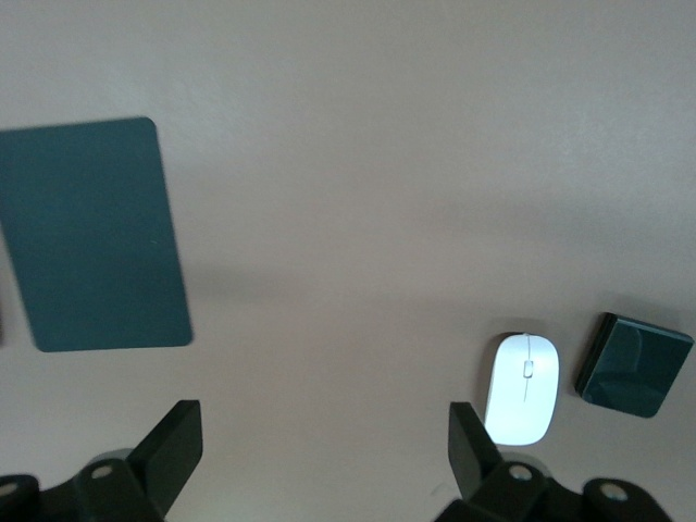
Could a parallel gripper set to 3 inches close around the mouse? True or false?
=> true
